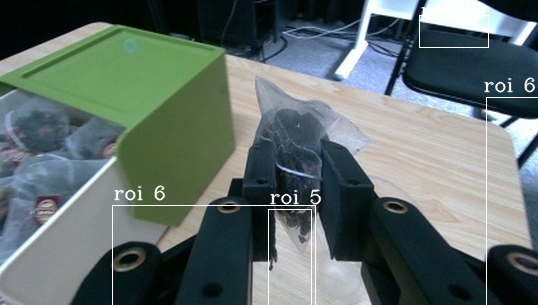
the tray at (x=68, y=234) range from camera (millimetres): 157
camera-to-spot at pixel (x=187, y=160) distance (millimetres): 246
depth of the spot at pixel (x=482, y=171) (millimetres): 317
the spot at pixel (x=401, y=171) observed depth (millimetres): 318
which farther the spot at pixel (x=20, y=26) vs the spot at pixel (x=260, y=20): spot at pixel (x=260, y=20)
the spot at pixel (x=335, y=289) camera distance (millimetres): 225
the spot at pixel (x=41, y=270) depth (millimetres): 148
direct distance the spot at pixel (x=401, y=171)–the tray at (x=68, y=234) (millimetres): 314
